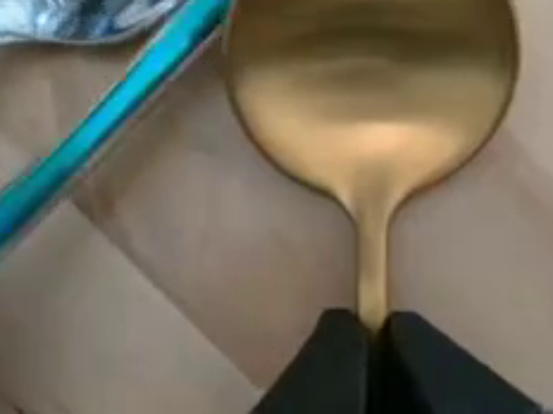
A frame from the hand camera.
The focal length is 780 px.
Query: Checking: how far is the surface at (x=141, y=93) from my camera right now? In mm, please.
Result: 104 millimeters
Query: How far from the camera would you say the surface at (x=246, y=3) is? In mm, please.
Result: 103 millimeters
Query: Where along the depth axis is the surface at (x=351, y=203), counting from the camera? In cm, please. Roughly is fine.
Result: 10 centimeters
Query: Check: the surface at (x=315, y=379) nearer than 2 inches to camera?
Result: No
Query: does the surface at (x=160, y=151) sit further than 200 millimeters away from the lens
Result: No
